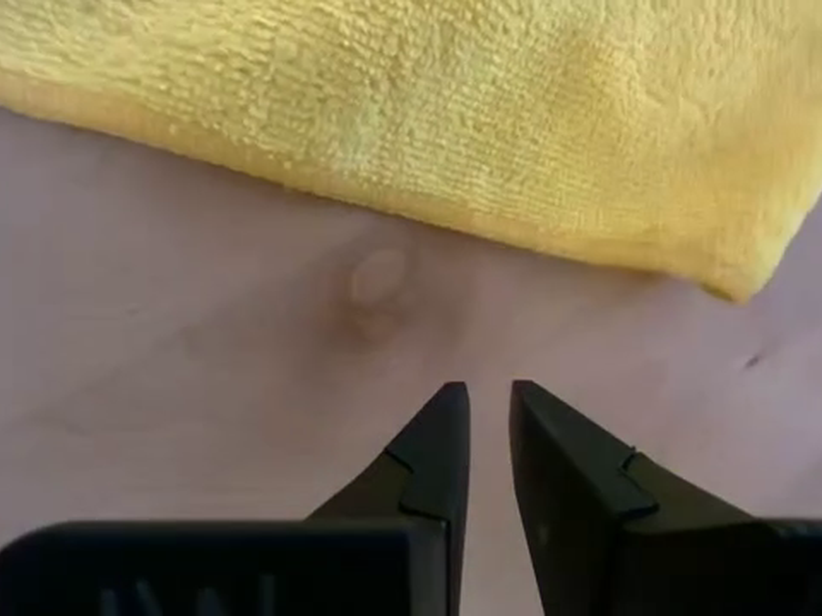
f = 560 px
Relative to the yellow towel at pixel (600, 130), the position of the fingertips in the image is lower.
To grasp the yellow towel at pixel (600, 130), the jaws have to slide right.
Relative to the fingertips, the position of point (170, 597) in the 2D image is lower.
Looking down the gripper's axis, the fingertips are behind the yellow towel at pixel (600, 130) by 5 centimeters.
